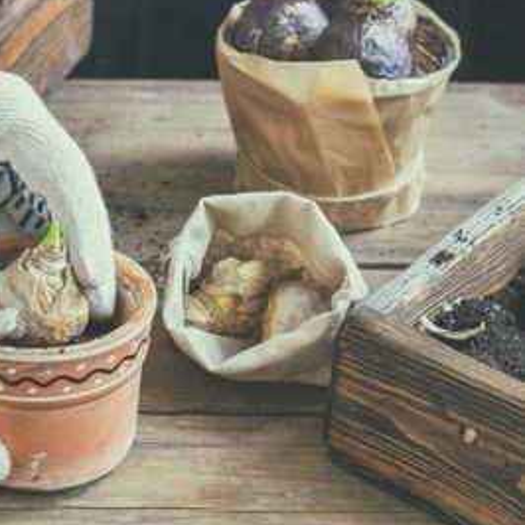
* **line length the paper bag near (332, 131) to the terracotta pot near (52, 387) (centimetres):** 25.7
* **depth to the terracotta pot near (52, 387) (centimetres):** 89.8
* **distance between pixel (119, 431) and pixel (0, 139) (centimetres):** 14.2
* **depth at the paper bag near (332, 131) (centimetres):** 107.5
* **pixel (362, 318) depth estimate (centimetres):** 91.1
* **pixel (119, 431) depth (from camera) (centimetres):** 93.3
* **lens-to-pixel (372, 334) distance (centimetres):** 90.6
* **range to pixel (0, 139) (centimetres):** 93.8
